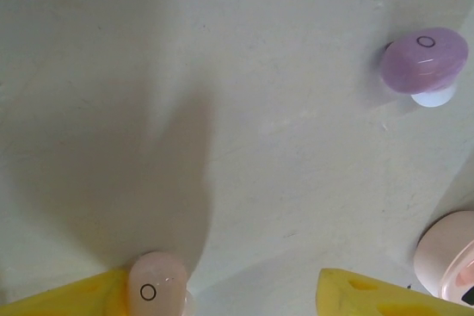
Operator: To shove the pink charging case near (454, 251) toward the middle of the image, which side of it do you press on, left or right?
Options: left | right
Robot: right
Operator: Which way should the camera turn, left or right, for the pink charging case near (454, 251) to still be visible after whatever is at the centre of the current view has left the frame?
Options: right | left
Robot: right
